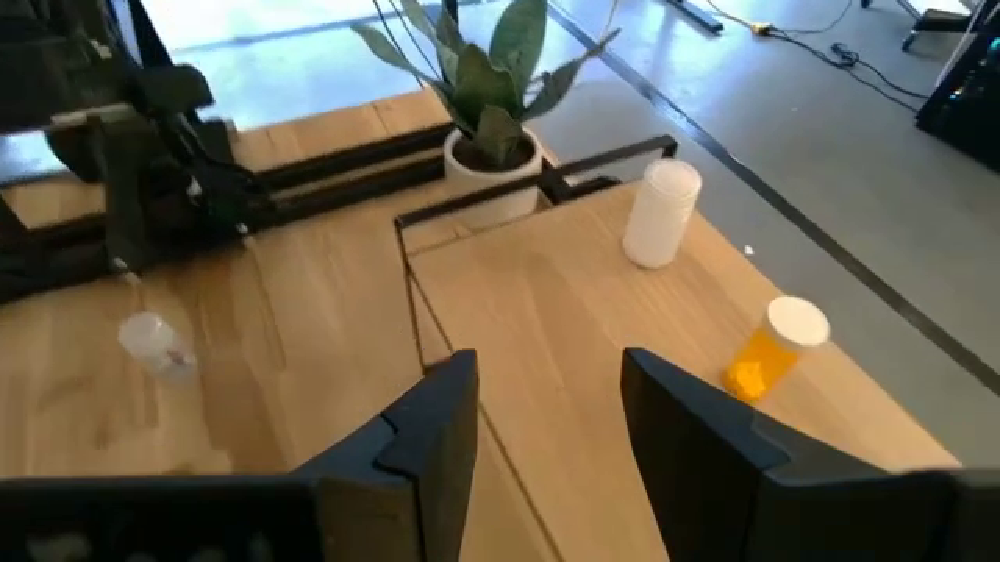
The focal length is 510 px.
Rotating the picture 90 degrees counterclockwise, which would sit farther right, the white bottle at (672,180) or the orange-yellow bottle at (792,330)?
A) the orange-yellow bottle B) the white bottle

A)

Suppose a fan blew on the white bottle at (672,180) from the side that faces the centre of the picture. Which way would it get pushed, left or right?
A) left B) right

B)

